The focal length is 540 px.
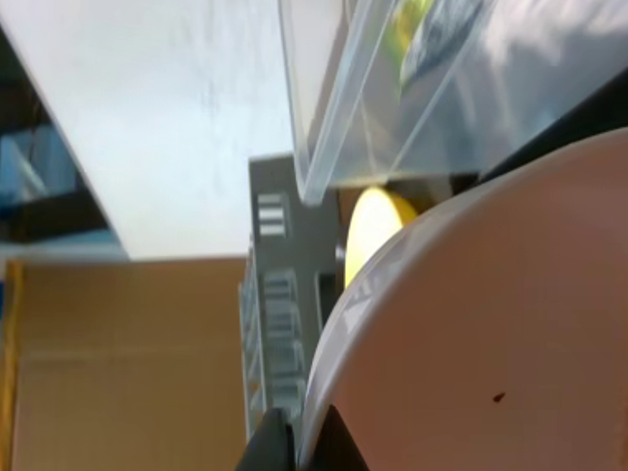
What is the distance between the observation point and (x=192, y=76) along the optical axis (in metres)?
0.651

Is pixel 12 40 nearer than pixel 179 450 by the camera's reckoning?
Yes

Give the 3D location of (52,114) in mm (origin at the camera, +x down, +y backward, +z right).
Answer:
(-160, -699, -347)

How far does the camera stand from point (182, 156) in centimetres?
82.6

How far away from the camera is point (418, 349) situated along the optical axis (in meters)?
0.126

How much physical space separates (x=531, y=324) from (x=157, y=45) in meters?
0.567

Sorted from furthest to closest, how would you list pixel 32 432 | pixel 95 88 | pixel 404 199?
pixel 32 432 > pixel 95 88 > pixel 404 199

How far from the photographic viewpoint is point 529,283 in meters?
0.128

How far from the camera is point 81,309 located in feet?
3.870

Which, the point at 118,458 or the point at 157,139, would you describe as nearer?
the point at 157,139

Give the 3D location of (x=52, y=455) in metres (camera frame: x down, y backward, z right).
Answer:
(0.463, -1.084, -0.552)

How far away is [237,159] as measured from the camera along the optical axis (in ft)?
2.793

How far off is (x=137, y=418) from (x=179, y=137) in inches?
26.40

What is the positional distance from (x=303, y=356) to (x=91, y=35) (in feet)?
1.343

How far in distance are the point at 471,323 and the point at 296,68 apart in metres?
0.165

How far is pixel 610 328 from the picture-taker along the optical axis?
5.41 inches

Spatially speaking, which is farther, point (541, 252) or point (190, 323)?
point (190, 323)

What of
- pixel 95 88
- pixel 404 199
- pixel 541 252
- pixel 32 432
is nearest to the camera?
pixel 541 252

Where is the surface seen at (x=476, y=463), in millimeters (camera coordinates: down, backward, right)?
(59, -138, 42)

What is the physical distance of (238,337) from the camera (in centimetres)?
120.5

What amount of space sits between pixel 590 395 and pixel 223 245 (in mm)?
1091

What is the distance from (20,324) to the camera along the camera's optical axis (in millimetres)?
1150

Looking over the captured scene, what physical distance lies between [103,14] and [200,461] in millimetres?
912
